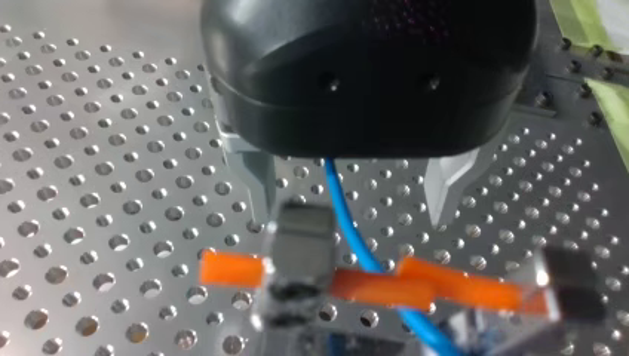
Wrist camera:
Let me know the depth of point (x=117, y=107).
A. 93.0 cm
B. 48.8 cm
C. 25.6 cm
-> C.
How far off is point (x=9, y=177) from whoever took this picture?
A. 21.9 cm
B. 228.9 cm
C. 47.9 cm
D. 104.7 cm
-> A.
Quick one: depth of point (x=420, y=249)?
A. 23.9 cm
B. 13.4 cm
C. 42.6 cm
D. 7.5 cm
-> A.
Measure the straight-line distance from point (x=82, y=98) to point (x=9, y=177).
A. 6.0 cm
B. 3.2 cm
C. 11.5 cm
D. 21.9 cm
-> A.
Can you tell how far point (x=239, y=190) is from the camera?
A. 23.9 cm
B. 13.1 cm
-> A.
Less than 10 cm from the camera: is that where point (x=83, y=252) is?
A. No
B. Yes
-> A.
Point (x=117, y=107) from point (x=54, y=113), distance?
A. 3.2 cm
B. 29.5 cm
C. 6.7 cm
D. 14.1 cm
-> A.
